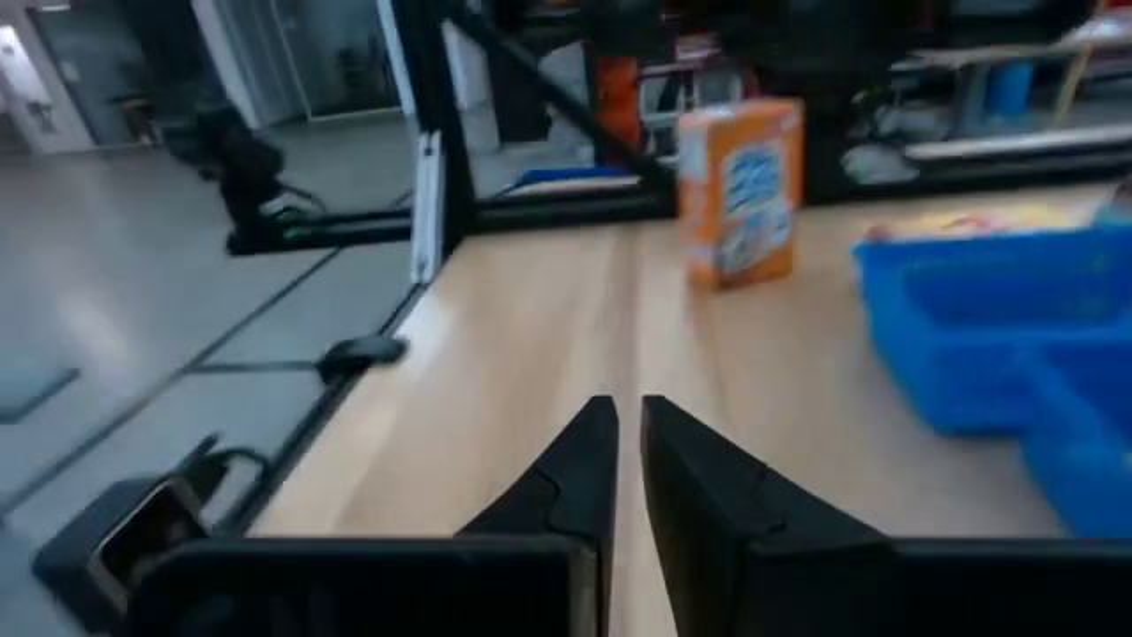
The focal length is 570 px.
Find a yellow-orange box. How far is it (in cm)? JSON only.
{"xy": [740, 138], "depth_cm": 37.7}
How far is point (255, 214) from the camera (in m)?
0.61
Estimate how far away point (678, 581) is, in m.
0.08
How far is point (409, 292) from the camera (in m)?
0.48
